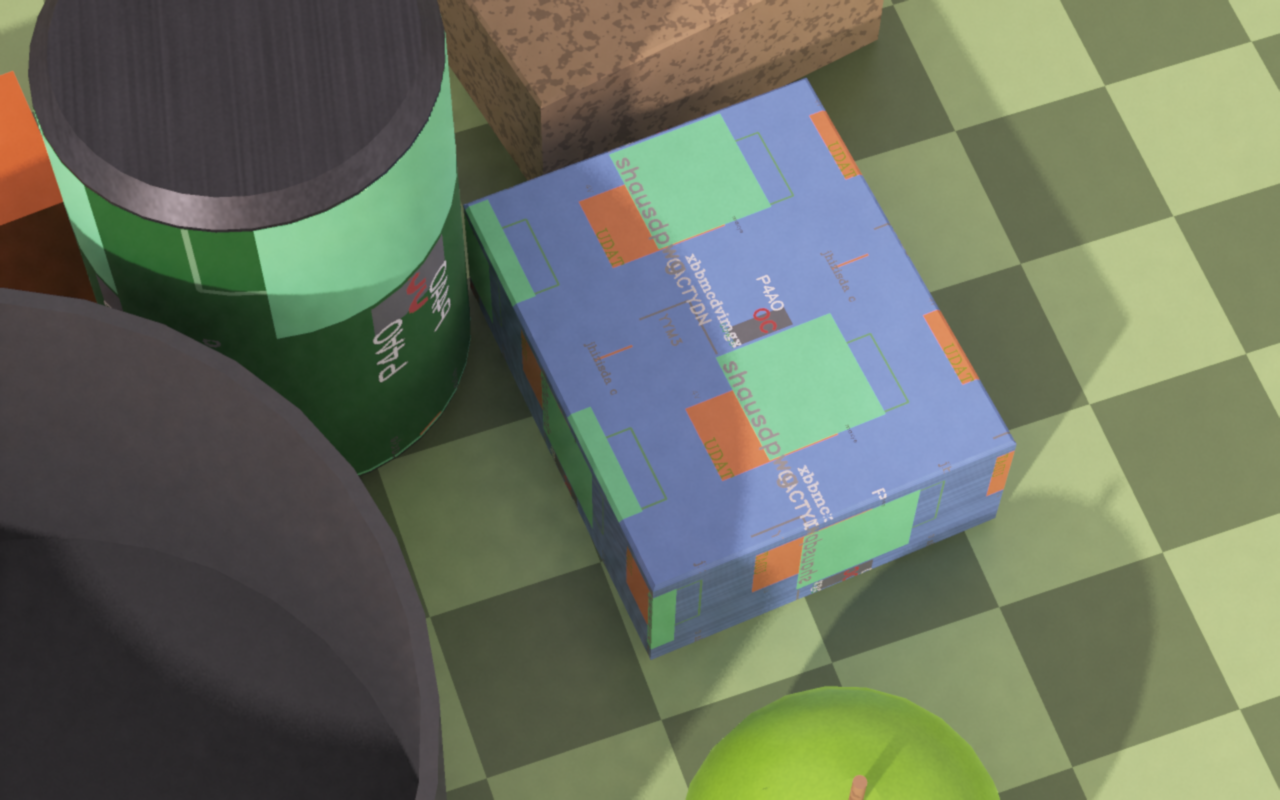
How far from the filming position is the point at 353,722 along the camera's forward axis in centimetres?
53.8

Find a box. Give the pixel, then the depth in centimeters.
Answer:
(734,365), 54.1 centimeters

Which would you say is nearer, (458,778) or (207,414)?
(207,414)

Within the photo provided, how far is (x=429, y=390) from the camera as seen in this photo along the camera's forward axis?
55.5 centimetres

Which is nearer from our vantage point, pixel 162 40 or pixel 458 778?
pixel 162 40

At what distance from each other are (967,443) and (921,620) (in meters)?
0.04

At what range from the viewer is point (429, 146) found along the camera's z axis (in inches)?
19.28

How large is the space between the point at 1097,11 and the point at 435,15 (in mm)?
195

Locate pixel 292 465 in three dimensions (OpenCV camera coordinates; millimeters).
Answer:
(-61, 11, 482)

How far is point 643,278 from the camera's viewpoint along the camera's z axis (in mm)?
550

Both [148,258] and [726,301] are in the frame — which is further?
[726,301]

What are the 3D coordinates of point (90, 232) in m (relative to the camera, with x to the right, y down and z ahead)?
(-0.099, -0.030, 0.495)

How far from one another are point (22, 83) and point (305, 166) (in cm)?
16.4

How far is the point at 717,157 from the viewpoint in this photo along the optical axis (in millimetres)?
564

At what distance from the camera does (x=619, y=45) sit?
572 mm

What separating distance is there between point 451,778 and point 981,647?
0.11 meters

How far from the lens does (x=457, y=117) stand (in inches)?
24.00

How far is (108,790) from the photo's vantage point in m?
0.53
